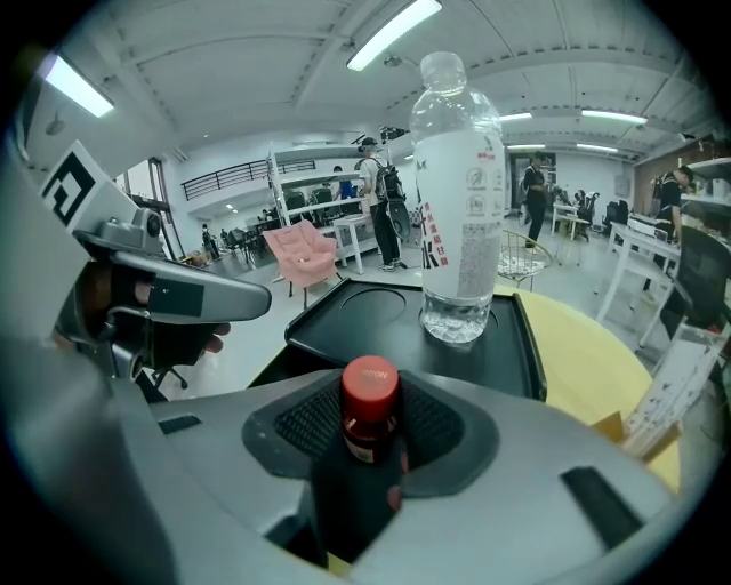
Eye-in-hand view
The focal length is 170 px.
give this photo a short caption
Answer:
gripper at work in a busy workshop
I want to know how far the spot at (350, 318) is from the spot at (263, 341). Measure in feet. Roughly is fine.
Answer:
6
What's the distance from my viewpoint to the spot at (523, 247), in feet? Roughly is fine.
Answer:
8
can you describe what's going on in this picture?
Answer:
a gripper is holding a small item with a red cap near a round yellow table, where a clear plastic bottle stands by a black tray. behind it is a big bright room with white shelves, desks, a pink chair and a few people standing around. another gripper-like device is visible on the left.
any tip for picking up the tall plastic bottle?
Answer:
grip it gently around the middle and keep it upright
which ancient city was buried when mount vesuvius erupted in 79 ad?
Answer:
pompeii was buried under ash and pumice, along with nearby towns like herculaneum.
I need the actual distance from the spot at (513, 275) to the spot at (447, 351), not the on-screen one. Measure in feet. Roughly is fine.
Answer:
4
